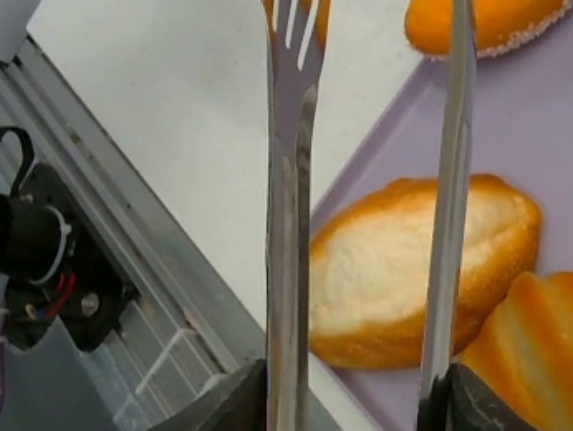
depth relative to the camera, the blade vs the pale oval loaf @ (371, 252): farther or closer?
Closer
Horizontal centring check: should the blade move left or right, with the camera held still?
Left
